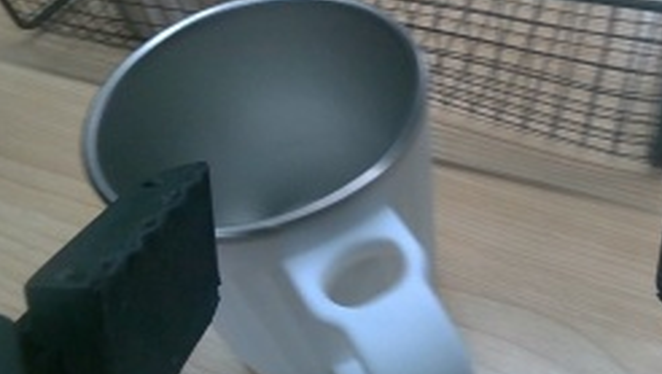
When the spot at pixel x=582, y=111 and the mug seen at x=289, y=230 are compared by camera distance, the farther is the spot at pixel x=582, y=111.
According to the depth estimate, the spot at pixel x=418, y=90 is 13.9cm from the camera.
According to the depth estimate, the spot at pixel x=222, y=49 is 18.3cm from the camera.
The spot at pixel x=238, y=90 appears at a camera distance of 19.2cm.
